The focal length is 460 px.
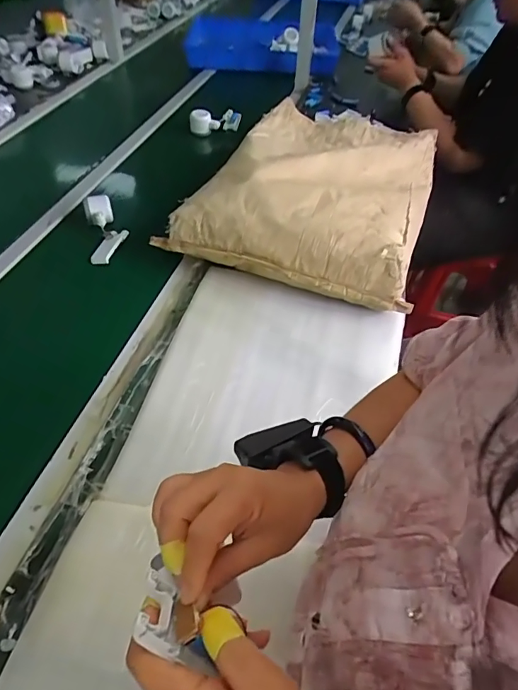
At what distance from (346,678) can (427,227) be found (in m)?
1.29

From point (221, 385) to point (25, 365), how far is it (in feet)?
2.02

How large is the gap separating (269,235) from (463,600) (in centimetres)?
66.5

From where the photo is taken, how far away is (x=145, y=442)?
2.147ft

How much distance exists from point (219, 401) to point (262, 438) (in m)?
0.33

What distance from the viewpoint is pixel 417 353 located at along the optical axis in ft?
1.41

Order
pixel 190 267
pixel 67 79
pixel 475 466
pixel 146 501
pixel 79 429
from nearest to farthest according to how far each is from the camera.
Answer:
pixel 475 466 < pixel 146 501 < pixel 79 429 < pixel 190 267 < pixel 67 79

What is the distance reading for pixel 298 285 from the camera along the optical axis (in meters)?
0.84

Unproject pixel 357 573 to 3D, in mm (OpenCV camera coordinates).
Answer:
(64, 149, 298)

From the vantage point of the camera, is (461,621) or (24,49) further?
(24,49)

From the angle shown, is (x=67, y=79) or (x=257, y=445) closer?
(x=257, y=445)

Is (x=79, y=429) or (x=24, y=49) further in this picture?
(x=24, y=49)

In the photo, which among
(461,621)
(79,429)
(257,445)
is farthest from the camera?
(79,429)

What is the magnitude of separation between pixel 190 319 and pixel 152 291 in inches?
10.26

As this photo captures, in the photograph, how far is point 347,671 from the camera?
28.1 centimetres

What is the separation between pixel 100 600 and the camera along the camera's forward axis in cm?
52.0

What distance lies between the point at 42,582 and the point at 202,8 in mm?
2482

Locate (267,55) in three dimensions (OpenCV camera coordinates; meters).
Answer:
(0.030, -0.996, 1.568)

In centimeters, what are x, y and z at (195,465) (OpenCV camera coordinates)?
(-9.1, 17.3, 65.3)

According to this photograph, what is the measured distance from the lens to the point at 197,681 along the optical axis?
25.2 centimetres

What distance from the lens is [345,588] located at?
0.994 feet

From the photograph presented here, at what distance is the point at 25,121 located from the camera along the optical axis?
50.56 inches

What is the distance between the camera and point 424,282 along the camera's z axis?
5.841 ft
